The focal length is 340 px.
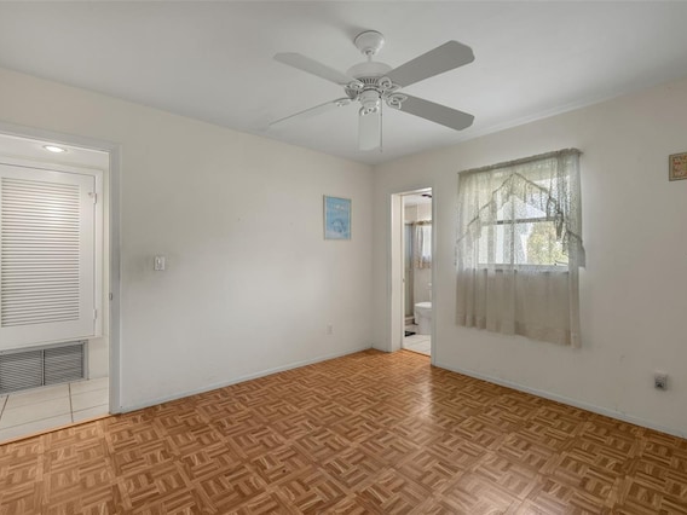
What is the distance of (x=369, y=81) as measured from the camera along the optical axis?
172 cm

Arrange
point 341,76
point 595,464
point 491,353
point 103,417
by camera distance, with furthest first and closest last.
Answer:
1. point 491,353
2. point 103,417
3. point 595,464
4. point 341,76

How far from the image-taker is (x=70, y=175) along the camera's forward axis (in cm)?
348

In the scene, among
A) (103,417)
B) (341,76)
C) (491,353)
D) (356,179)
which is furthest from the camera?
(356,179)

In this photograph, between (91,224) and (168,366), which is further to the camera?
(91,224)

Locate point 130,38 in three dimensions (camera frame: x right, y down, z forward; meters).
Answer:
(-1.21, -1.25, 1.91)

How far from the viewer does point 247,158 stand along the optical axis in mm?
3418

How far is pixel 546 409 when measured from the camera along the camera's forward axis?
2.77m

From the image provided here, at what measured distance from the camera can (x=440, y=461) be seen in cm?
206

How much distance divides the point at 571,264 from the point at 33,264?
16.2ft

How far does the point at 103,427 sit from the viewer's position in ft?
8.21

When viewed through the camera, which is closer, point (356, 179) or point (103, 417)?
point (103, 417)

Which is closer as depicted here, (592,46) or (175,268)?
(592,46)

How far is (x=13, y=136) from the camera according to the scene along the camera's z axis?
91.5 inches

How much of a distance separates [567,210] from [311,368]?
296 cm

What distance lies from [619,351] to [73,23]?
4155 millimetres

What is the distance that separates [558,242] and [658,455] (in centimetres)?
157

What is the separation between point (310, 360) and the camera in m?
3.95

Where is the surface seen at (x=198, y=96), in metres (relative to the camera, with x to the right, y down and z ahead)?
(-1.12, -1.26, 2.62)

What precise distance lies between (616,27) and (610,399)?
257 centimetres

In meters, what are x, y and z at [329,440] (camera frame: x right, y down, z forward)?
(-0.09, 1.26, 2.30)

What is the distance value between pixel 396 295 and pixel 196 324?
8.05 feet

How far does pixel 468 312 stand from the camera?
3475mm
